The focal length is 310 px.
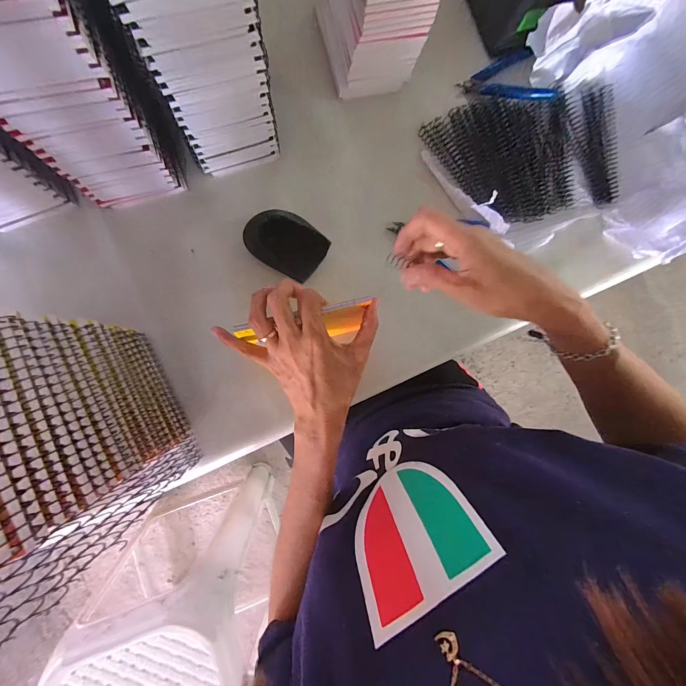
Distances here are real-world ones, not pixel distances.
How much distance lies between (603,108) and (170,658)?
3.430 ft

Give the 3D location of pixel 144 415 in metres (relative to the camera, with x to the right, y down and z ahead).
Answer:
(-0.177, 0.064, 0.280)

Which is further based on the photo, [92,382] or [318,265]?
[318,265]

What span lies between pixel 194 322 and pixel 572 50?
0.558m

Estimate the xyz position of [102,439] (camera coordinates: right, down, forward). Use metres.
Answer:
(-0.168, 0.067, 0.220)

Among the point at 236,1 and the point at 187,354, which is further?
the point at 187,354

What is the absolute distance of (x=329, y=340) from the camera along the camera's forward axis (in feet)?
0.938

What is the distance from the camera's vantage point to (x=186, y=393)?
353mm

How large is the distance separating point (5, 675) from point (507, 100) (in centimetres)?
177.4

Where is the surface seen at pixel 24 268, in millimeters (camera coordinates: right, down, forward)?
(-337, -79, 333)

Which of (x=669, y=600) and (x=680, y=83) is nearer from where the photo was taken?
(x=669, y=600)

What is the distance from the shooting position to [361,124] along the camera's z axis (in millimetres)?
392

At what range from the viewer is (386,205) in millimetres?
392

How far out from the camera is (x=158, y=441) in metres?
0.281

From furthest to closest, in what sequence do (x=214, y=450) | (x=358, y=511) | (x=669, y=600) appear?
(x=214, y=450)
(x=358, y=511)
(x=669, y=600)

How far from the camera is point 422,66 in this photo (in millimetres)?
422

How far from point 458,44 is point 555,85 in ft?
0.446

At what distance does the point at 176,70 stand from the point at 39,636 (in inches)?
59.61

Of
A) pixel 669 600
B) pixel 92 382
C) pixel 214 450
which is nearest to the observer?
pixel 669 600

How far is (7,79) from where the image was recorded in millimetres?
208

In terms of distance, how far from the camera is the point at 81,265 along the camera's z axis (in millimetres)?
339

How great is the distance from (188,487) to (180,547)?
0.588 ft

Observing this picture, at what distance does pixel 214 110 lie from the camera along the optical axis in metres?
0.294
